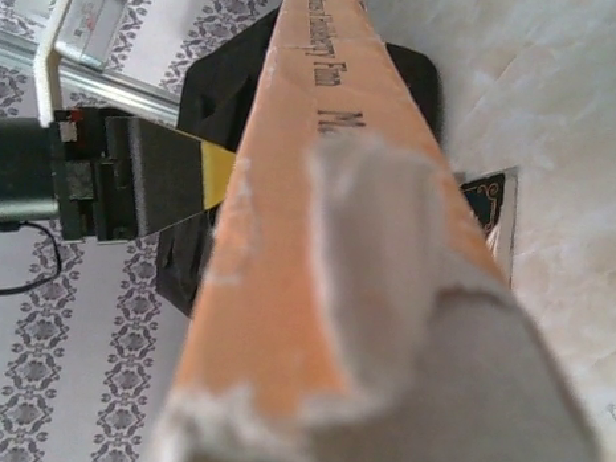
**Estimate depth: the spot at x=474, y=170.
A. 667 millimeters B. 363 millimeters C. 198 millimeters**
B. 363 millimeters

**How far back from the lens is the spot at x=461, y=105?
A. 1538 millimeters B. 776 millimeters C. 391 millimeters**
C. 391 millimeters

**Say how much deeper the spot at x=65, y=78 sits than the spot at x=153, y=179.
A. 614 millimeters B. 1236 millimeters C. 871 millimeters**
A. 614 millimeters

**Using depth, how far is the spot at x=474, y=170 from the spot at x=40, y=180?
A. 190 millimeters B. 271 millimeters**
B. 271 millimeters

**If I'm looking through this camera, how far away is the spot at x=608, y=428?
A. 242 millimeters B. 412 millimeters C. 701 millimeters**
A. 242 millimeters

**Need depth of the spot at x=9, y=306 from the camera.
A. 242 millimeters B. 754 millimeters C. 427 millimeters D. 1331 millimeters**
B. 754 millimeters

